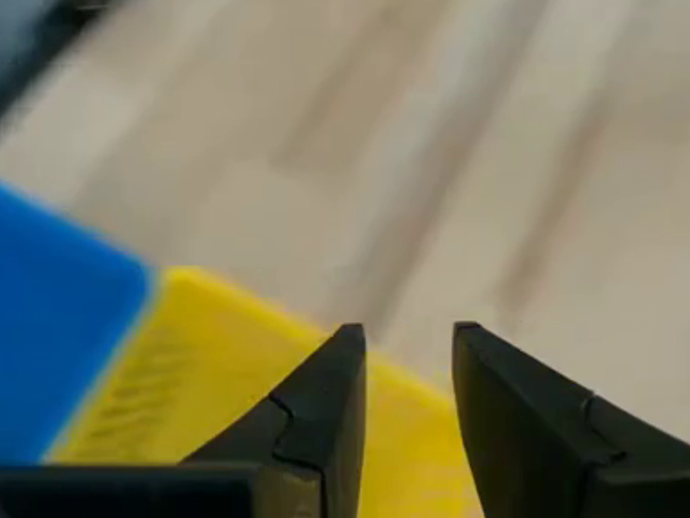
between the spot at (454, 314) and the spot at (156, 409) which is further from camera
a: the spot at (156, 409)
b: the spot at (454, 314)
b
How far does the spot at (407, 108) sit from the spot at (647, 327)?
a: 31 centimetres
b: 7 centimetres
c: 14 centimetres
c
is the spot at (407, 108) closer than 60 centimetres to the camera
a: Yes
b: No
a
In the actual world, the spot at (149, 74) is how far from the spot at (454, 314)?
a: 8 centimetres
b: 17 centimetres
b
